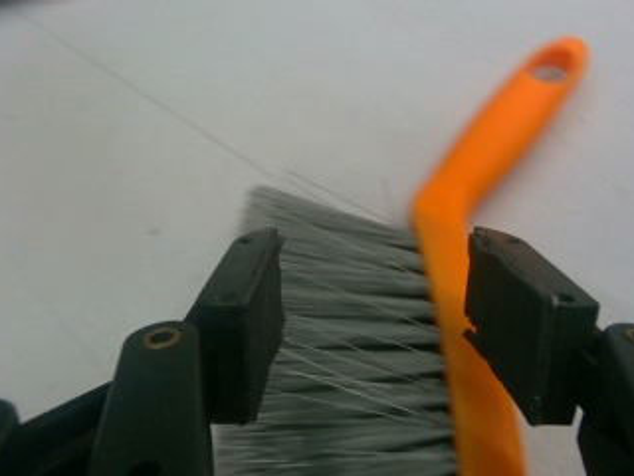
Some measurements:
A string stretched from the point at x=22, y=417 to the handle @ x=470, y=199 would measure 0.168 m.
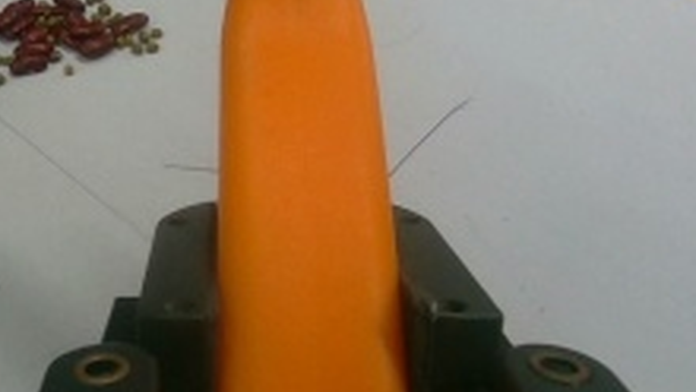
A string stretched from the beans @ x=68, y=26 to the point at x=238, y=96 would measure 0.207 m.
